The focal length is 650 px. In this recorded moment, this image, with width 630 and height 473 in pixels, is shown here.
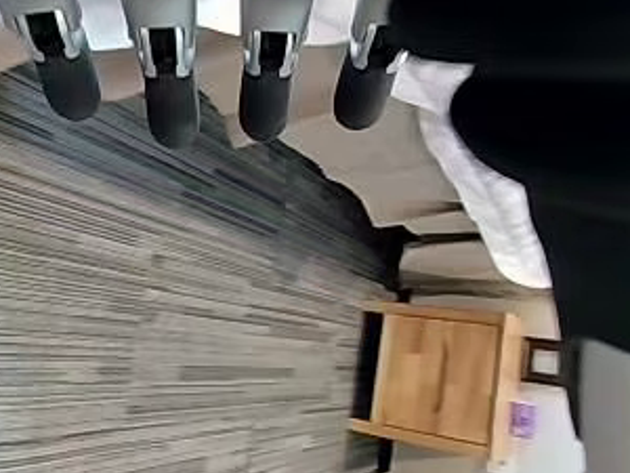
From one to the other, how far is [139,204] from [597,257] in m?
0.934

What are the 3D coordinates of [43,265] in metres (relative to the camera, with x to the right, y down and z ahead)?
(-0.349, 0.038, 0.820)

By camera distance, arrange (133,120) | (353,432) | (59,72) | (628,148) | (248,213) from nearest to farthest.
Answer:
(628,148)
(59,72)
(133,120)
(248,213)
(353,432)

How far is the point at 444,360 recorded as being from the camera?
165.1 cm

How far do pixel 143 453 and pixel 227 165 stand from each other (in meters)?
0.502

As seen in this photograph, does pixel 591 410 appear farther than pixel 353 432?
No

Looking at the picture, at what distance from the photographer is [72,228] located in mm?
858

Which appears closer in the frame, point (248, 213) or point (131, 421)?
point (131, 421)

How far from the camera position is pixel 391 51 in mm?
154

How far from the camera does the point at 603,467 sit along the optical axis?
10.1 centimetres

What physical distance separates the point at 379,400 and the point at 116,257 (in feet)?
3.214

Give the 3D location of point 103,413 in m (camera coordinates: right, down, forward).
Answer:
(-0.306, 0.256, 0.922)

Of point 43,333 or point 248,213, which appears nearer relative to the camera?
point 43,333

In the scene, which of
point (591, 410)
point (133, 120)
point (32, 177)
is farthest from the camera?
point (133, 120)

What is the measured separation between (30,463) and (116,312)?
23.2 centimetres

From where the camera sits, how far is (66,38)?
140mm

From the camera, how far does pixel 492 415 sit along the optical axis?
1.566 m

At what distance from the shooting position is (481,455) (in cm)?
155.2

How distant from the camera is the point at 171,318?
3.403ft

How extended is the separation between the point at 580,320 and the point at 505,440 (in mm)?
1597

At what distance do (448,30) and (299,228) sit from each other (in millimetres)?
1307

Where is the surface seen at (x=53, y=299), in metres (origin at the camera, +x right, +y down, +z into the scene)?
(-0.343, 0.082, 0.835)

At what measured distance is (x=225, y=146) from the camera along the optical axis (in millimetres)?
1145
